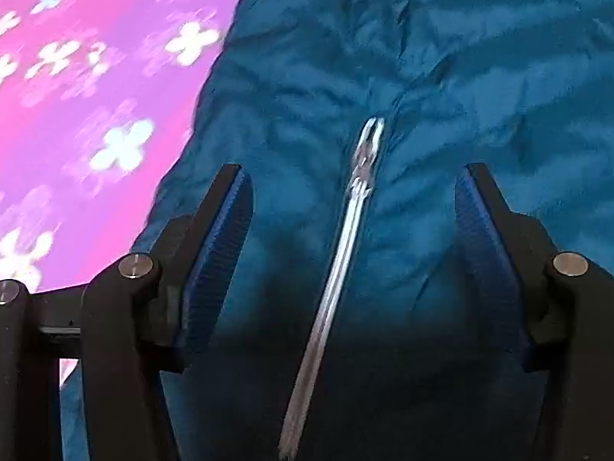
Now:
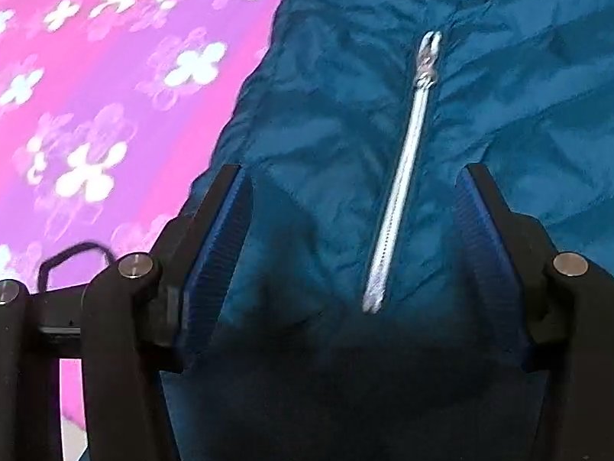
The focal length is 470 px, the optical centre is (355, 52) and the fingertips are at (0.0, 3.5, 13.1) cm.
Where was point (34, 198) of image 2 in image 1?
out of view
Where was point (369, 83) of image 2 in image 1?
[296, 190]
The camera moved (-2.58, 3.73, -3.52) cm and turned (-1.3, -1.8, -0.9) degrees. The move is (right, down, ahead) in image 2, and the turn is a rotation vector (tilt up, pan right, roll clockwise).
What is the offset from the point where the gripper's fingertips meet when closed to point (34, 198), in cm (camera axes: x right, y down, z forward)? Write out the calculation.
In image 1: out of view, so can't triangulate
Estimated depth ≈ 21.4 cm
Right of the camera ≈ -18.4 cm
Down from the camera ≈ 8.3 cm
From the fingertips = (right, down, depth) - fingertips = (-18.4, 8.3, 21.4) - (0.0, 3.5, 13.1) = (-18.4, 4.8, 8.3) cm
Between the fingers? no
